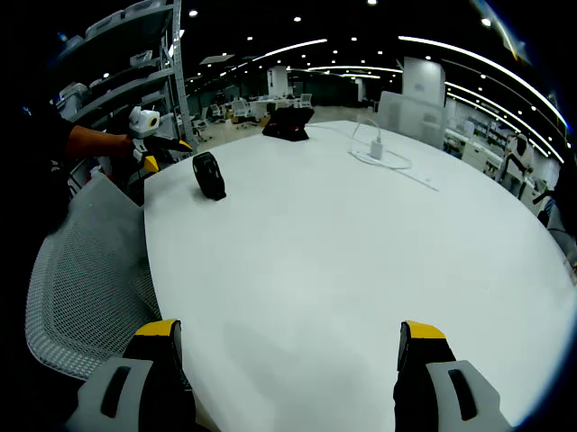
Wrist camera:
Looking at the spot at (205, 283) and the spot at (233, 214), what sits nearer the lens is the spot at (205, 283).
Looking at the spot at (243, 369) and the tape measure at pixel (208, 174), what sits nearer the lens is the spot at (243, 369).
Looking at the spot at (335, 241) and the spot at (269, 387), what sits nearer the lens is the spot at (269, 387).
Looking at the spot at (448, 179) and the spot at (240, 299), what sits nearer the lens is the spot at (240, 299).
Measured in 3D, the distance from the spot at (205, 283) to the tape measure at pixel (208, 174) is 0.227 m.
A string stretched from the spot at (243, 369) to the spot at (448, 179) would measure 0.626 m.
